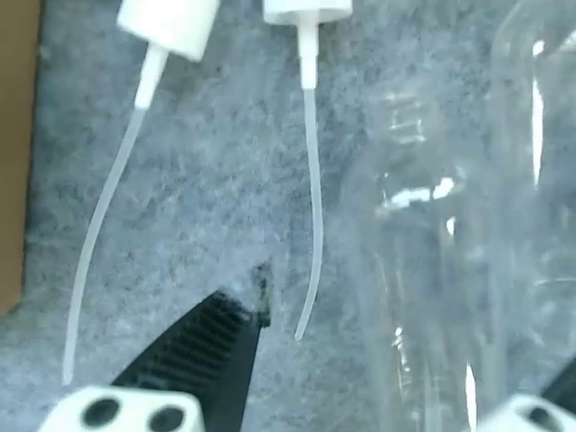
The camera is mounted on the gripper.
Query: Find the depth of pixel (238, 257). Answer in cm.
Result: Close to 13.8 centimeters.
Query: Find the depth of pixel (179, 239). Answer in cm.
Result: Close to 13.7 centimeters.
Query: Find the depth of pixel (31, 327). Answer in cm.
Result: Close to 15.3 centimeters.
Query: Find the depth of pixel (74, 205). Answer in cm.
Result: Close to 13.6 centimeters.
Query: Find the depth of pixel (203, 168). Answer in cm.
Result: Close to 12.8 centimeters.
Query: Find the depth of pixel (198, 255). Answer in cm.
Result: Close to 13.8 centimeters.
